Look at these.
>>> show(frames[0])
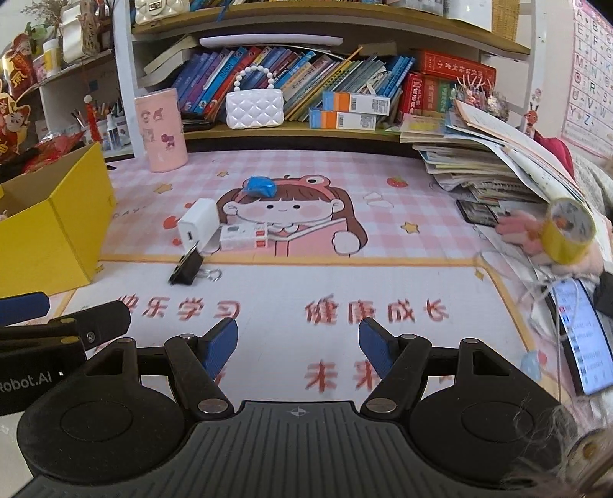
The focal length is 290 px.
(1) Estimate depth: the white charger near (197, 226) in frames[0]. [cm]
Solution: 29.6 centimeters.
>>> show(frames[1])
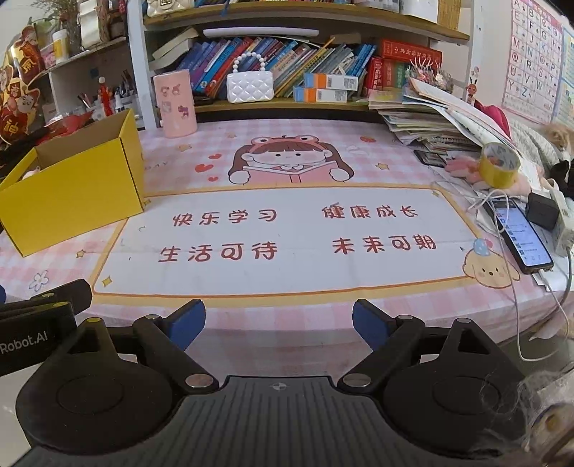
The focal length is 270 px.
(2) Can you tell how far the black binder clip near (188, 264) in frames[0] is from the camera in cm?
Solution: 27.8 centimeters.
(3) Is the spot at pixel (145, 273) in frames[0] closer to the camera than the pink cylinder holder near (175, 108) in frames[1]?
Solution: Yes.
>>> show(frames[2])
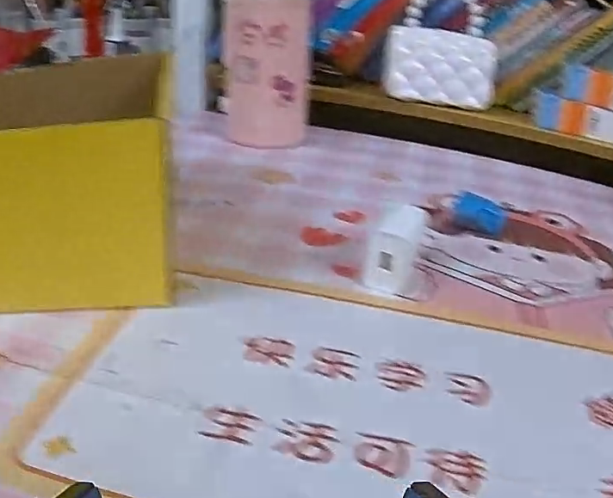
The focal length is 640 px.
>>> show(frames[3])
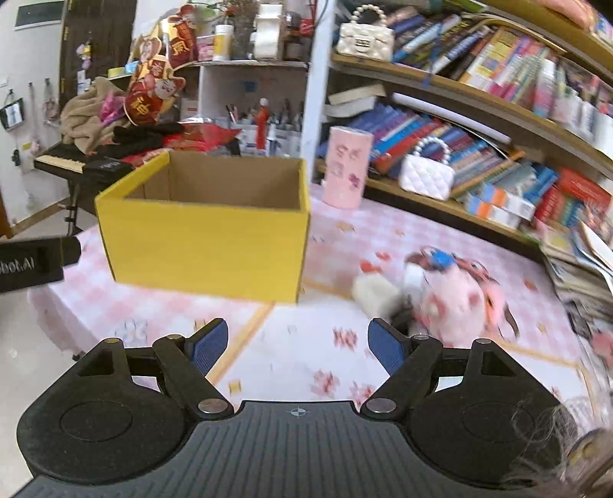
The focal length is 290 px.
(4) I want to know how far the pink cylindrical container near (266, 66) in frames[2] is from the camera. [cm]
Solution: 61.7 centimeters.
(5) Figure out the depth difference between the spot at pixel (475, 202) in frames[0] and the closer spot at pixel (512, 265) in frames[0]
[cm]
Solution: 12.2 centimeters.
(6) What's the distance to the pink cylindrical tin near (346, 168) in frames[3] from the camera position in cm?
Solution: 53.7 centimeters.
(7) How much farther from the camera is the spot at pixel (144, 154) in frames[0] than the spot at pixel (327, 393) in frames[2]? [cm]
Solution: 26.9 centimeters.
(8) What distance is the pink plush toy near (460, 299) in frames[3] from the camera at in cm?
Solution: 23.8 centimeters.
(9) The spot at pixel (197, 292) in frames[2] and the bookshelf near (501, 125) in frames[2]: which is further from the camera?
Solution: The bookshelf near (501, 125) in frames[2].
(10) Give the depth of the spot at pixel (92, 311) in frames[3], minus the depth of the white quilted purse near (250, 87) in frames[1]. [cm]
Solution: -35.1 centimeters.
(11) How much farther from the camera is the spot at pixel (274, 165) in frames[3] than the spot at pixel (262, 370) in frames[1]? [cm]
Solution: 22.1 centimeters.
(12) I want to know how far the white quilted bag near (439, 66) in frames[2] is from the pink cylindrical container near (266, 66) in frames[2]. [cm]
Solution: 20.8 centimeters.
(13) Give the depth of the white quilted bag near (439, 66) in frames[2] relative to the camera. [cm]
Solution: 70.1 centimeters.
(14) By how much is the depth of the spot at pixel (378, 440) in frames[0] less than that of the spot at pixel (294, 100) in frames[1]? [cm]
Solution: 61.5 centimeters.
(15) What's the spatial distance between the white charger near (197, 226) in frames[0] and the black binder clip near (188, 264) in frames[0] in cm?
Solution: 4.5 centimeters.
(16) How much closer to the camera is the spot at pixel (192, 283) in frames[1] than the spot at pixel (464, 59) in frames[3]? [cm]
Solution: 21.2 centimeters.
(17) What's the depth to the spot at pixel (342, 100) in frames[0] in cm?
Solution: 52.9 centimeters.
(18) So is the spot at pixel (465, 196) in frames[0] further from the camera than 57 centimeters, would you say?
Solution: No.
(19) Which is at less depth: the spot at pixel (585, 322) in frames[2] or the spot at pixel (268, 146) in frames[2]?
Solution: The spot at pixel (585, 322) in frames[2].
